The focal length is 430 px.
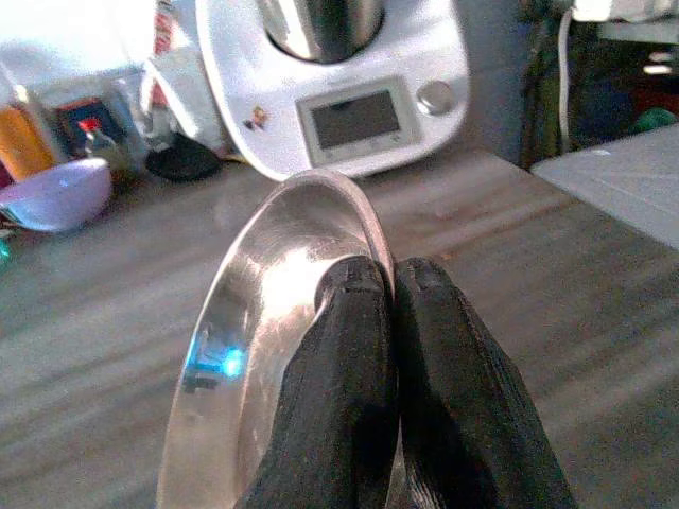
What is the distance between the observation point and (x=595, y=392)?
0.202 meters

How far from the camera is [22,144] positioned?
59.5 cm

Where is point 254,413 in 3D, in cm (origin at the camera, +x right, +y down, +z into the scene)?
(-4.0, 7.7, 20.1)

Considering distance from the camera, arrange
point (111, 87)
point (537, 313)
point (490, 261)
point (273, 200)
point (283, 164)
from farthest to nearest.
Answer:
point (111, 87) > point (283, 164) > point (490, 261) > point (537, 313) > point (273, 200)

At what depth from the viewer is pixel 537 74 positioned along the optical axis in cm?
66.9

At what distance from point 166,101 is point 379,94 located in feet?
1.108

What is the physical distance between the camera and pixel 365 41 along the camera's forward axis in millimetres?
486

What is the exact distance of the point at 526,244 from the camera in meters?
0.315

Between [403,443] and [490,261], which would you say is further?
[490,261]

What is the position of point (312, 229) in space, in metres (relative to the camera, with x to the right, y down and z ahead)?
(-0.011, -0.008, 0.179)

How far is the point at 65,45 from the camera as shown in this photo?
622mm

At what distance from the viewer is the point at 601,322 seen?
23.7 centimetres

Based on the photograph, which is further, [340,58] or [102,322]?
[340,58]

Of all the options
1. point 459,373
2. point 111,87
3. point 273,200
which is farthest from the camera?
point 111,87

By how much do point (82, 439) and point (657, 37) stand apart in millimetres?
640

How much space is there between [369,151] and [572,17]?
0.323 metres

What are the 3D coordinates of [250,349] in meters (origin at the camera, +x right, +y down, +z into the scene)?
(-0.044, 0.050, 0.215)

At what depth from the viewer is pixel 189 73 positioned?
61.3 cm

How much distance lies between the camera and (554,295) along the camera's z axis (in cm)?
26.3

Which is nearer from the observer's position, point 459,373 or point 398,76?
point 459,373

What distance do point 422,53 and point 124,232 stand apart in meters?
0.402

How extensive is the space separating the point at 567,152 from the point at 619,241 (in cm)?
30.1

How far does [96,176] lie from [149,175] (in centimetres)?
14.1
